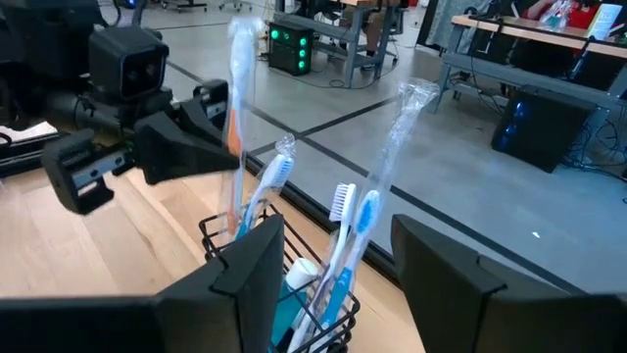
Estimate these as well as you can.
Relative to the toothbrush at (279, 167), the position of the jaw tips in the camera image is lower.
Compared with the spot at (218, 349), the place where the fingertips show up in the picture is higher.
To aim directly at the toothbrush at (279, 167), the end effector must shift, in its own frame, down.
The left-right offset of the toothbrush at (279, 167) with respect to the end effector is 3.6 cm to the left.
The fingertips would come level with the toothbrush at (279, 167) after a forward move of 13.8 cm.
